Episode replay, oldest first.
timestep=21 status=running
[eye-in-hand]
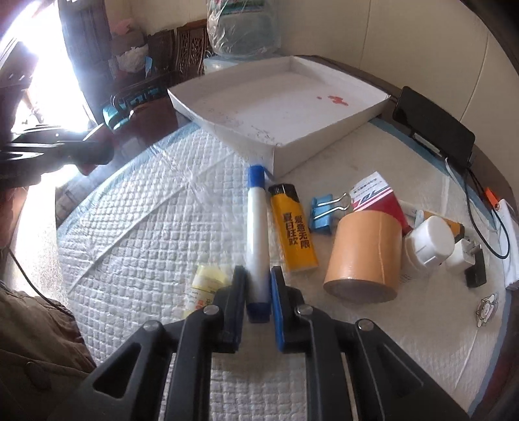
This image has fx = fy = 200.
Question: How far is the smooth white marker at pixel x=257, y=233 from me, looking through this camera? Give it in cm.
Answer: around 13.1 cm

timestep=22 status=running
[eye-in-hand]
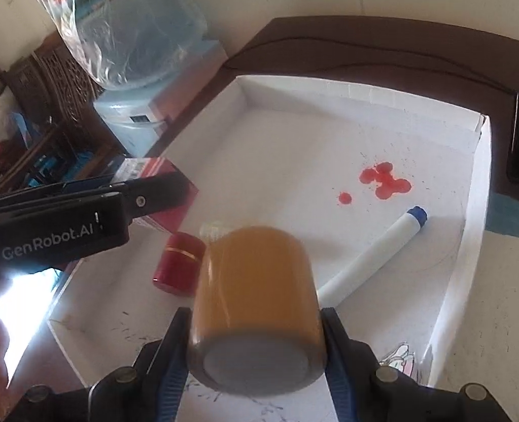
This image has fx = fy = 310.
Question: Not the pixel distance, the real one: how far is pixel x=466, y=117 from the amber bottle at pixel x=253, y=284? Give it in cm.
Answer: around 22.1 cm

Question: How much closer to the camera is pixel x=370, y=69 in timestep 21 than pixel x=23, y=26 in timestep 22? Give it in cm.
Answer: 46.9 cm

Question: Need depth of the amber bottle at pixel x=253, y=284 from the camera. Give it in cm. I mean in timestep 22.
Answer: around 9.3 cm

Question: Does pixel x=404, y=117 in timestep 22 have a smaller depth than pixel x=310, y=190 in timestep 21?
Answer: no

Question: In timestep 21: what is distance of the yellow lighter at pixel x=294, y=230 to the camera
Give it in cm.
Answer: around 14.1 cm

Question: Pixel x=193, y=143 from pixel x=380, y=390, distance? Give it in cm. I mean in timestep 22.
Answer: around 26.5 cm

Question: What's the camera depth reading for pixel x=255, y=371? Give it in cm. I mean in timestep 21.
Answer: around 10.1 cm

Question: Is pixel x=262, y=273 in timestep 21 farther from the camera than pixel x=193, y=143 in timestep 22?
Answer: no

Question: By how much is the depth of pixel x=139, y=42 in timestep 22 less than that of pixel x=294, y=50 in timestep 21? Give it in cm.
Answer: 8.4 cm

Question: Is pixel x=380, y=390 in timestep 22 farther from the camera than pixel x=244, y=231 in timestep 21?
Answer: no

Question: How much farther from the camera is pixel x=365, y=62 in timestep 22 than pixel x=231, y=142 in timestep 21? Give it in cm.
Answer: 16.7 cm

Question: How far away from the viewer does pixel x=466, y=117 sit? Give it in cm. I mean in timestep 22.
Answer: around 20.1 cm

